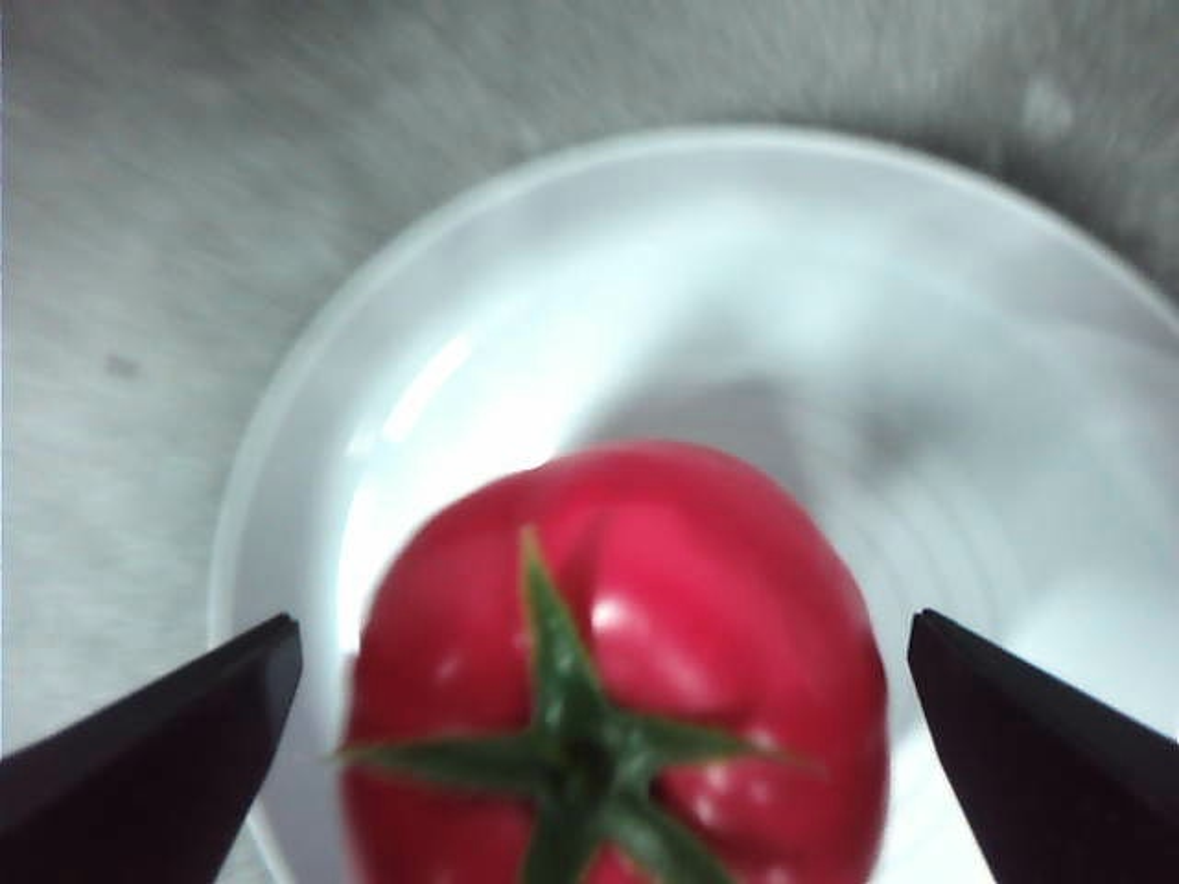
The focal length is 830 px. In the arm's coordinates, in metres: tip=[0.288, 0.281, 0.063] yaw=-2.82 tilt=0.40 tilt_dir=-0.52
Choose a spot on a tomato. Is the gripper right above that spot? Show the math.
Tomato: pixel (619, 676)
Going straight down, the gripper lands at: (610, 638)
Error right in the image ≈ 0.008 m
Error up in the image ≈ 0.006 m (measured in the arm's xy plane; from this camera angle, the point appears below the landing spot)
Image right, in the arm's axes = (cos(yaw), sin(yaw)) = (cos(-2.82), sin(-2.82)) = (-0.949, -0.316)
Image up, in the arm's axes = (-sin(yaw), cos(yaw)) = (0.316, -0.949)
Move = error right * image right + error up * image up = 0.008 * (-0.949, -0.316) + 0.006 * (0.316, -0.949) = (-0.006, -0.008) m
New position = tip + move = (0.288, 0.281) + (-0.006, -0.008) = (0.282, 0.273) m
Length of the move = sqrt((-0.006)^2 + (-0.008)^2) = 0.010 m
Lined up (within 0.02 m)? 0.010 < 0.02, so yes
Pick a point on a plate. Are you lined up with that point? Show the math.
Plate: pixel (840, 312)
Going straight down, the gripper lands at: (610, 638)
Error right in the image ≈ 0.032 m
Error up in the image ≈ 0.051 m
Image right, in the arm's axes = (cos(yaw), sin(yaw)) = (cos(-2.82), sin(-2.82)) = (-0.949, -0.316)
Image up, in the arm's axes = (-sin(yaw), cos(yaw)) = (0.316, -0.949)
Move = error right * image right + error up * image up = 0.032 * (-0.949, -0.316) + 0.051 * (0.316, -0.949) = (-0.014, -0.059) m
New position = tip + move = (0.288, 0.281) + (-0.014, -0.059) = (0.274, 0.222) m
Length of the move = sqrt((-0.014)^2 + (-0.059)^2) = 0.061 m
Lined up (within 0.02 m)? 0.061 >= 0.02, so no
